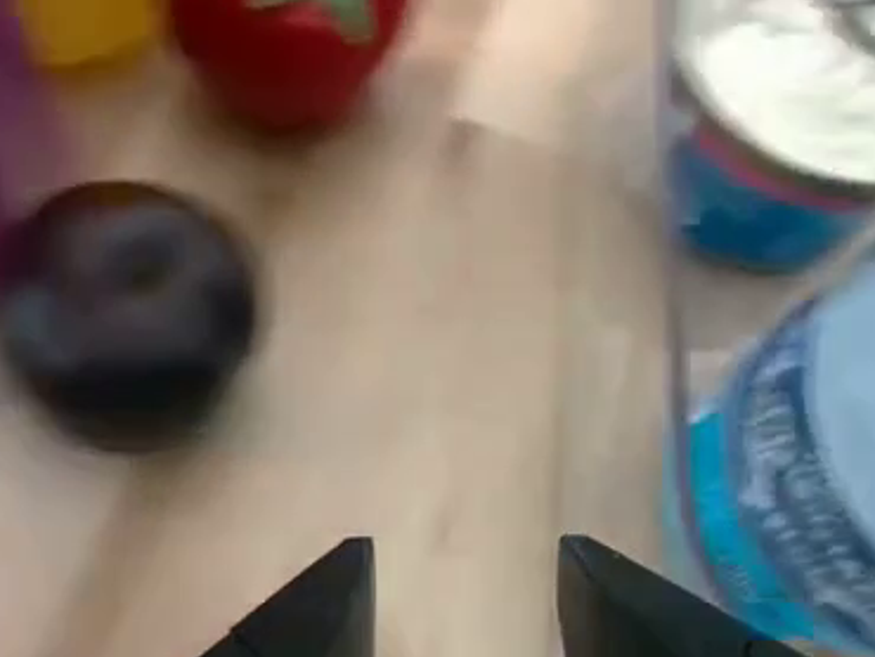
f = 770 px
> Can you measure the dark round plum at column 126, row 315 to the red strawberry-shaped toy at column 292, row 46?
0.082 meters
> How far is the dark round plum from where the picture was taken?
0.144 meters
> Do you know how wide the dark round plum is?
0.050 meters
